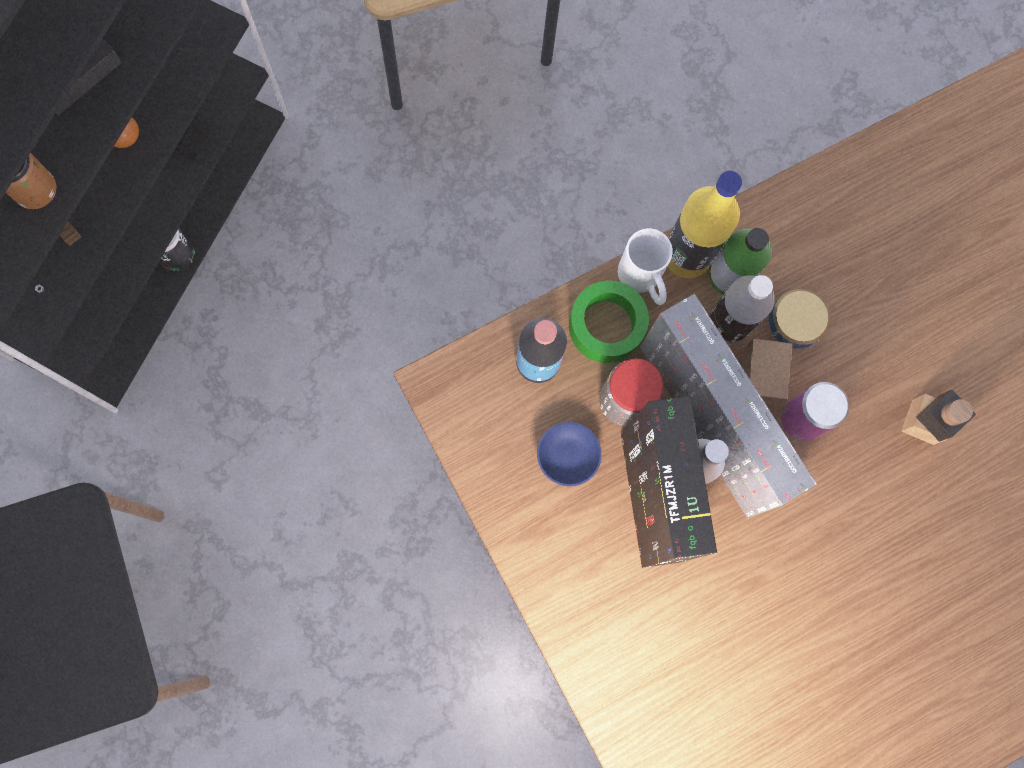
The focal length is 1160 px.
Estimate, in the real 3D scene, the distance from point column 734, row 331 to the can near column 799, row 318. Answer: 0.4 feet
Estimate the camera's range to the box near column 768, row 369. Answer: 5.5 feet
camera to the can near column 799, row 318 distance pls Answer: 5.6 feet
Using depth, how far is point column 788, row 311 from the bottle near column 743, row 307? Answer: 0.5 feet
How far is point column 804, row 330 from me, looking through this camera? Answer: 5.6 feet
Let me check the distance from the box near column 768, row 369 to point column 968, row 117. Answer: 1.8 feet
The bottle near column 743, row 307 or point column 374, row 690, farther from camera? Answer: point column 374, row 690
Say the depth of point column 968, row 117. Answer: 6.0 feet
